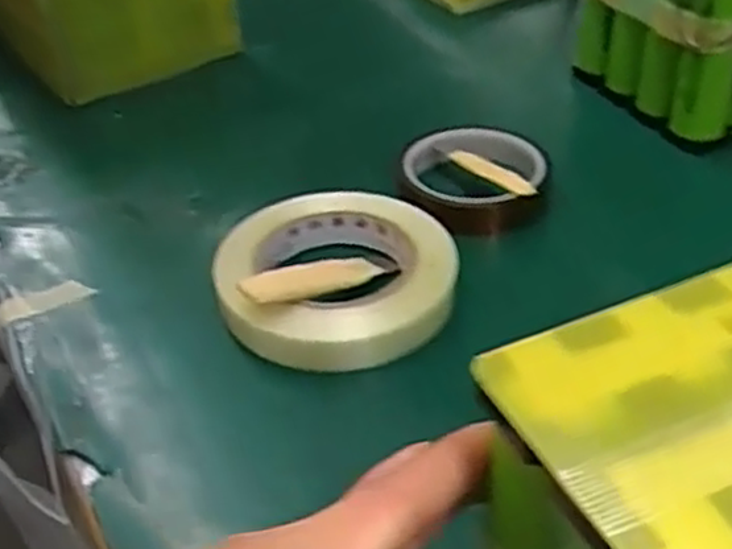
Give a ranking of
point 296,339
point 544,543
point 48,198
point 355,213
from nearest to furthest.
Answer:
point 544,543 < point 296,339 < point 355,213 < point 48,198

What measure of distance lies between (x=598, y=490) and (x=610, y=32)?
1.647ft

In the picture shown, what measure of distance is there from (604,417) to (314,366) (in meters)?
0.233

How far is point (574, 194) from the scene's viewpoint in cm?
70.9

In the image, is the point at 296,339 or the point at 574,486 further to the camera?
the point at 296,339

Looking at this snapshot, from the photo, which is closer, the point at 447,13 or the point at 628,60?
the point at 628,60

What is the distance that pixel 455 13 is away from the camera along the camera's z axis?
31.07 inches

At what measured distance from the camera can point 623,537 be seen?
196 millimetres

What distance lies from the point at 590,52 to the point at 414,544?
52.7 cm

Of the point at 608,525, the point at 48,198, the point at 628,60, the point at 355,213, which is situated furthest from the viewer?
the point at 628,60

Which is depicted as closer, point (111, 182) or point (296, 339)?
point (296, 339)

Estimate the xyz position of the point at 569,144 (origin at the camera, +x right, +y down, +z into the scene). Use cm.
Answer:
(15.2, -9.7, 68.5)

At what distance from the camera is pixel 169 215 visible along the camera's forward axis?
55.4cm

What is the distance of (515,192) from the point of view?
53.4cm

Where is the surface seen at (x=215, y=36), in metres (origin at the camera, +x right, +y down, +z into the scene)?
(-0.112, -0.177, 0.674)

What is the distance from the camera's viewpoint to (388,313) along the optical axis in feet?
1.455

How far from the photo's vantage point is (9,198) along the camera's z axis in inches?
21.91

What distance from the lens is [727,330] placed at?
0.246 m

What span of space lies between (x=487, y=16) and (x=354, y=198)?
0.341 meters

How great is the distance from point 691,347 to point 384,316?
0.705 feet

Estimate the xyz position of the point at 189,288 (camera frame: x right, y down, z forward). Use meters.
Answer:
(-0.117, 0.009, 0.599)

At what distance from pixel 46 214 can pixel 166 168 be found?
0.081 meters

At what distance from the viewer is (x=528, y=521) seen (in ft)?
0.775
